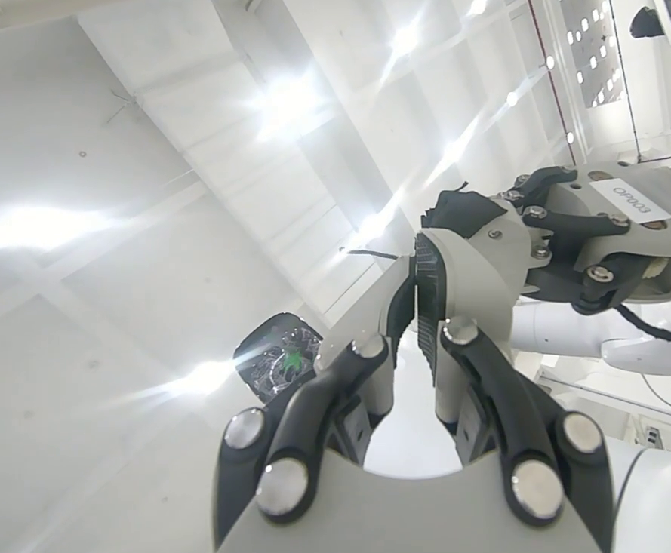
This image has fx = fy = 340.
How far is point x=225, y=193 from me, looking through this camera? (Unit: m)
2.93
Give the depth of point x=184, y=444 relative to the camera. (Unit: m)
3.34
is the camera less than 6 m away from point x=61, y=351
yes
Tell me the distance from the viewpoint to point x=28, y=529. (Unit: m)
2.90
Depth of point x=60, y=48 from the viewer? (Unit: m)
2.65
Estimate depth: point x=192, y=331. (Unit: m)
3.14
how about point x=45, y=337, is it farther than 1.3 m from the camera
yes
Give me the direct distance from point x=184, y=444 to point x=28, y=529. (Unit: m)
0.91
